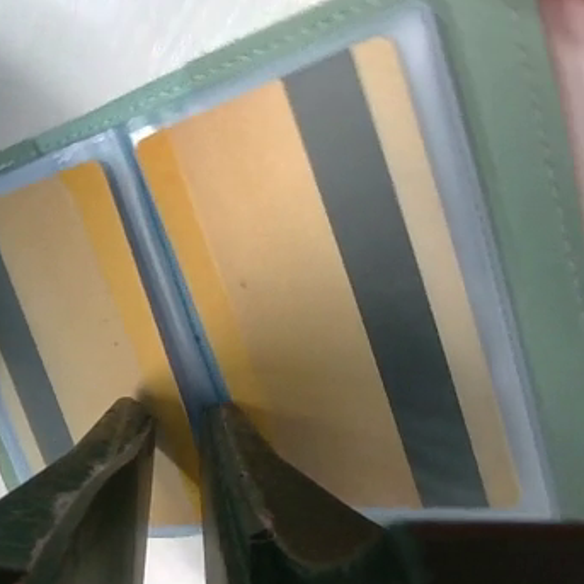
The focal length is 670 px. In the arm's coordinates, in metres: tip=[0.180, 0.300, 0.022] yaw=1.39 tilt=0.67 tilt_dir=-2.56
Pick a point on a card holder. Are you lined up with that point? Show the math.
Card holder: pixel (266, 232)
Where the gripper would land, going straight down: (202, 406)
Gap right in the picture ≈ 0.015 m
Gap up in the picture ≈ 0.042 m
Picture right, in the arm's axes = (cos(yaw), sin(yaw)) = (cos(1.39), sin(1.39)) = (0.180, 0.984)
Picture up, in the arm's axes = (-sin(yaw), cos(yaw)) = (-0.984, 0.180)
Move = gap right · picture right + gap up · picture up = 0.015 · (0.180, 0.984) + 0.042 · (-0.984, 0.180) = (-0.039, 0.022) m
Target = tip + move = (0.180, 0.300) + (-0.039, 0.022) = (0.141, 0.322) m
Distance to move = √((-0.039)² + 0.022²) = 0.045 m
Lined up (within 0.02 m)? 0.045 ≥ 0.02, so no
